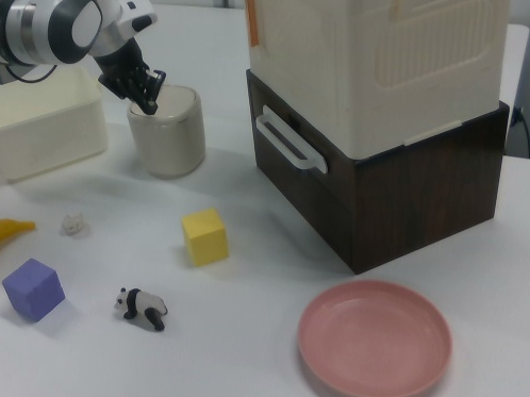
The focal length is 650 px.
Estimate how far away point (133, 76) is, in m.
1.085
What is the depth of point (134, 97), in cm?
113.9
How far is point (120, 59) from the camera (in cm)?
103.5
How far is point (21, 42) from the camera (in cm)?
89.4
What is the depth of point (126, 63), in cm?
104.3
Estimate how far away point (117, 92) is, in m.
1.144
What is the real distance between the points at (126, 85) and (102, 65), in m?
0.078
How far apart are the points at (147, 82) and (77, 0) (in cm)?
25.7
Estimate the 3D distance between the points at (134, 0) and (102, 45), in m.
0.094
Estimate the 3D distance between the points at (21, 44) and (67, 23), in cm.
7.5
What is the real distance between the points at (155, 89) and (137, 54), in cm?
7.0
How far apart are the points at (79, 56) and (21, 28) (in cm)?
8.6
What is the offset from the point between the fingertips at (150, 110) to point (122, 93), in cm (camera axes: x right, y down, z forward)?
-4.6, -2.8, -3.3
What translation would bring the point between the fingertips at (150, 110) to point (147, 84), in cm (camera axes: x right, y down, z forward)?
-0.1, -4.1, -5.3
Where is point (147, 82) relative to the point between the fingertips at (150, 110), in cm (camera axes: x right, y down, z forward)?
-0.1, -4.5, -5.4
